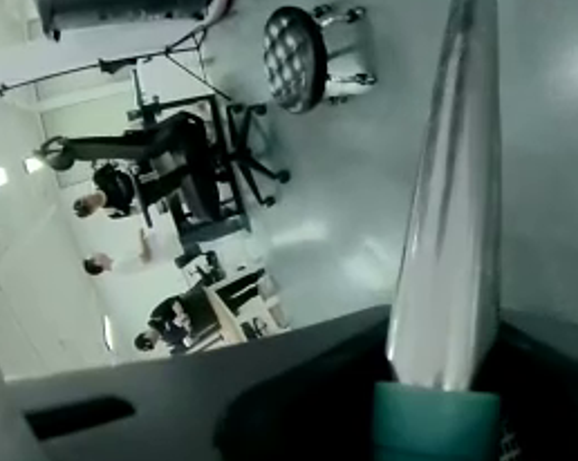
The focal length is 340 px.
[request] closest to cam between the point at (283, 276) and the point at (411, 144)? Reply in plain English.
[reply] That's the point at (411, 144).
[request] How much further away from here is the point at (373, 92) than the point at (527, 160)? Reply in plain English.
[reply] The point at (373, 92) is 382 mm farther back.
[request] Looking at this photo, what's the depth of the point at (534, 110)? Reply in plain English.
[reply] Its depth is about 572 mm.
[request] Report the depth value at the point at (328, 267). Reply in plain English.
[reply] I'd estimate 1966 mm.
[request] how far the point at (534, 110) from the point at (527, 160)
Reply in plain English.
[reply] Estimated: 129 mm.
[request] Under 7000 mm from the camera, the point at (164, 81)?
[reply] yep
